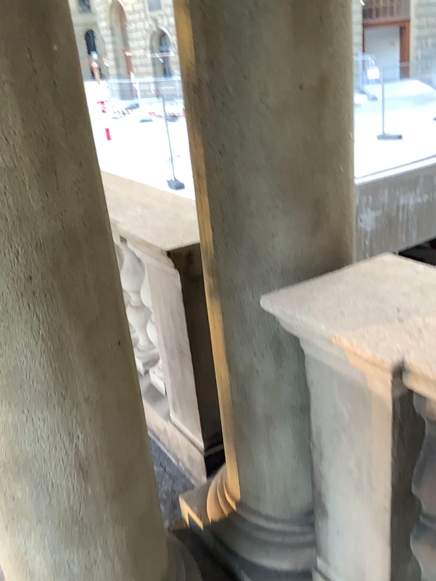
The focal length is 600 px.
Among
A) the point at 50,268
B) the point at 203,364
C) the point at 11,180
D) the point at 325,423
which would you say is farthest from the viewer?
the point at 203,364

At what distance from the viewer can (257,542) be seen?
1756mm

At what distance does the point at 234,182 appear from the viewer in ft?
4.59

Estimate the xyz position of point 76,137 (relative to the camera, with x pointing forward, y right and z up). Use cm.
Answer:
(113, -27, 29)

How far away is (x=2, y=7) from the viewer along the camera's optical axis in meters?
0.97

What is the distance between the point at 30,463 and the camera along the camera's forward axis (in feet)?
4.10

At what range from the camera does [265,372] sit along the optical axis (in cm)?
157

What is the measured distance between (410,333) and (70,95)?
759mm

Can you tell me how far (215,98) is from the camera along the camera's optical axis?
134 centimetres

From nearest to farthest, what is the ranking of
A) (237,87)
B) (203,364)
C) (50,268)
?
(50,268), (237,87), (203,364)

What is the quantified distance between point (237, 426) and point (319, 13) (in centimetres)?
111

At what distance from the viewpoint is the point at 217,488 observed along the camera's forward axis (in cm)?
191

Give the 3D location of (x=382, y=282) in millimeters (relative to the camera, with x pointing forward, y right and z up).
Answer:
(1318, 360, 18)

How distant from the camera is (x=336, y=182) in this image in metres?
1.43

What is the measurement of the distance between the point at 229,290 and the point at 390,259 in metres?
0.40

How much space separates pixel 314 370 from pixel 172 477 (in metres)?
1.10

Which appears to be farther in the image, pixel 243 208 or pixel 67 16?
pixel 243 208

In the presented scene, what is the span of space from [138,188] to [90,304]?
3.58ft

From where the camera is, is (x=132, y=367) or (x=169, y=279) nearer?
(x=132, y=367)

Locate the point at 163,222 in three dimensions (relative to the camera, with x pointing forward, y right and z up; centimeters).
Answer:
(200, -18, 23)

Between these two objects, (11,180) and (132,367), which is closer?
(11,180)

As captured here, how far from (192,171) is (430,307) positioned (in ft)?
2.18

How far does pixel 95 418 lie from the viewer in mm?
1276
